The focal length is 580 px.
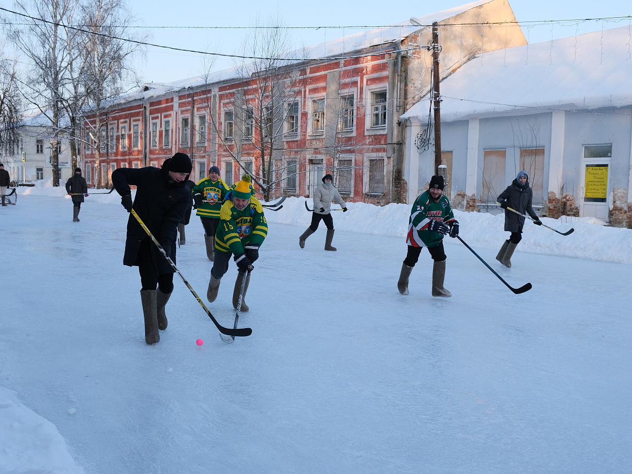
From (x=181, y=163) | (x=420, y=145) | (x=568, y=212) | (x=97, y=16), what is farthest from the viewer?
(x=97, y=16)

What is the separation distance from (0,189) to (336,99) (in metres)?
15.5

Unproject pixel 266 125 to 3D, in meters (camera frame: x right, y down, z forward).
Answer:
(-2.26, -5.14, 26.84)

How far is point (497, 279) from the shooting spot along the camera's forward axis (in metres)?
9.09

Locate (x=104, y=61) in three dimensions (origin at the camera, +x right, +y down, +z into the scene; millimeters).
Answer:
(-13299, -11049, 36441)

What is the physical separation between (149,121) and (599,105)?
1212 inches

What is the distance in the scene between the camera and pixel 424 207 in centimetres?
734

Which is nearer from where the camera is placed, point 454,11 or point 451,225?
point 451,225

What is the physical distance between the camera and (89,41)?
36.3m

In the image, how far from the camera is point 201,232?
15.6 m

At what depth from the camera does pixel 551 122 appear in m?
19.2

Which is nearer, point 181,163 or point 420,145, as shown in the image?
point 181,163

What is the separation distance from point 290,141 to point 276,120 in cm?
241

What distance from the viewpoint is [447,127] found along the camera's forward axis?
74.5ft

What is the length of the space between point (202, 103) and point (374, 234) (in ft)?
68.3

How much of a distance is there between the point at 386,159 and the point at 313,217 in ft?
43.8

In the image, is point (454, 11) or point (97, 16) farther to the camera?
point (97, 16)

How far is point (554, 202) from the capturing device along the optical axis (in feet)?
62.9

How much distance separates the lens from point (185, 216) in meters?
5.43

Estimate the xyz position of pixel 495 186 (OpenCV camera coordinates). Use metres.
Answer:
(6.51, -1.84, 21.28)

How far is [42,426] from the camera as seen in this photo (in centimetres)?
313

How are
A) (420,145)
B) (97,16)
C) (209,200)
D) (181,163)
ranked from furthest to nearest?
(97,16) → (420,145) → (209,200) → (181,163)

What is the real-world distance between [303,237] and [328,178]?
1398mm
